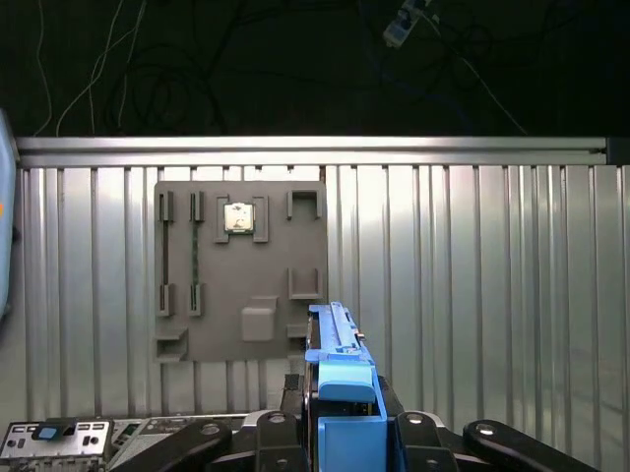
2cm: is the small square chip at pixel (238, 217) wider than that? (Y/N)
Y.
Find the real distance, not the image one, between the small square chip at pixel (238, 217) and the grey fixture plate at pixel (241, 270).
It's about 6.4cm.
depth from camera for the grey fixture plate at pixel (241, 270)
That's 47.0cm.
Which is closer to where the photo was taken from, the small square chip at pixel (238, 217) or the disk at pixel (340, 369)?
The disk.
